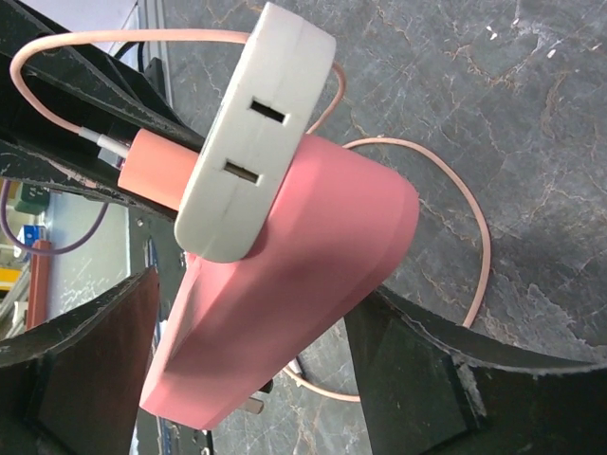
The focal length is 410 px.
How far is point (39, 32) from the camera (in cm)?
16.0
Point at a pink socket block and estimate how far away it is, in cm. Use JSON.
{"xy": [259, 303], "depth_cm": 9.7}
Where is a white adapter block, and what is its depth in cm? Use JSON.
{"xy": [281, 71], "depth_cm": 7.6}
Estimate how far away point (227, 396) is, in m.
0.134
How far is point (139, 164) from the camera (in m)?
0.168
